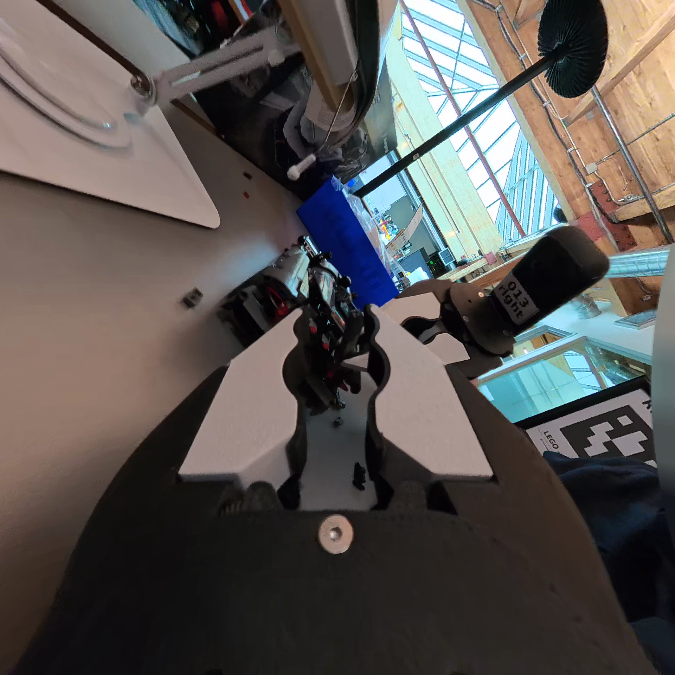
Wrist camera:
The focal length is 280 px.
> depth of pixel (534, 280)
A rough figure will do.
0.21 meters
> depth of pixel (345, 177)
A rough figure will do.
0.71 meters
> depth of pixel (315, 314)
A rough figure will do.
0.21 meters
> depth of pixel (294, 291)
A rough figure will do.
0.20 meters
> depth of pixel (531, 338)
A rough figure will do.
4.77 meters
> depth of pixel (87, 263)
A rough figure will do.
0.15 meters
